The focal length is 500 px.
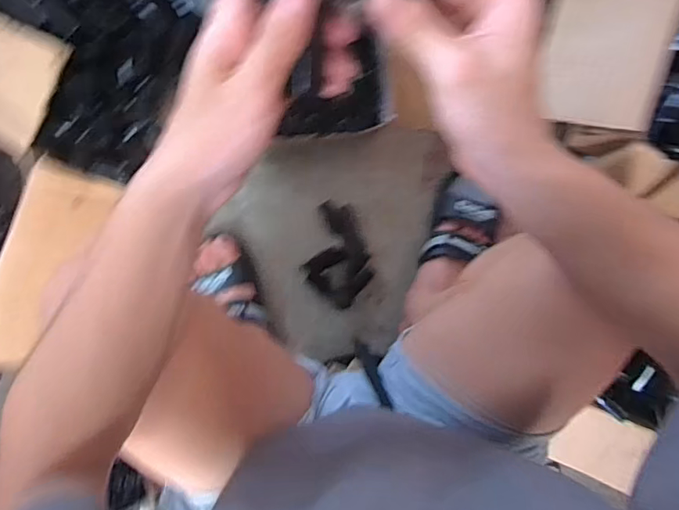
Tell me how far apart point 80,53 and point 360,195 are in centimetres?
43.1

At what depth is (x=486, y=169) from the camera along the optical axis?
0.283 metres

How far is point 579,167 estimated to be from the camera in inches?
11.13

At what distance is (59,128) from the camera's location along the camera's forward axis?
0.640 meters

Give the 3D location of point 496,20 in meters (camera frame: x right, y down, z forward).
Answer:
(0.082, -0.122, 0.259)

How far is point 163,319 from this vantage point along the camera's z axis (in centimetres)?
32.3

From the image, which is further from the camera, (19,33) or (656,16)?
(19,33)

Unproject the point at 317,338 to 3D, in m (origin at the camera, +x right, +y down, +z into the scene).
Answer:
(-0.035, 0.136, 0.808)

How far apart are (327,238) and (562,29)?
1.392 ft

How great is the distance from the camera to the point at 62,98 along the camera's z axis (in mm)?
637

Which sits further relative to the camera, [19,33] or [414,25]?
[19,33]

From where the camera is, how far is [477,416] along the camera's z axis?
0.487 metres

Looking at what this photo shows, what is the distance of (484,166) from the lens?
0.282 m

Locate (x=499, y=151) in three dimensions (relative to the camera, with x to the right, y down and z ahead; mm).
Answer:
(88, -57, 273)

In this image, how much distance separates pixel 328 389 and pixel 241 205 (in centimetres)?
32.3

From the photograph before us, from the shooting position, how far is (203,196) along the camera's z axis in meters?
0.287

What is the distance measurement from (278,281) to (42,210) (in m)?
0.337

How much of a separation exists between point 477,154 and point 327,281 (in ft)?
1.774

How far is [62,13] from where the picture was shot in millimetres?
641

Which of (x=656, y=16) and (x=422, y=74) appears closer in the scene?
(x=422, y=74)

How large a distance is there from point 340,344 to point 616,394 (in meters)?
0.409

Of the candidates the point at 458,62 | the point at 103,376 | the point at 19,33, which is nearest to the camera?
the point at 458,62

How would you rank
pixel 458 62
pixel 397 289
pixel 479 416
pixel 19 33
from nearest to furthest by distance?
pixel 458 62 → pixel 479 416 → pixel 19 33 → pixel 397 289
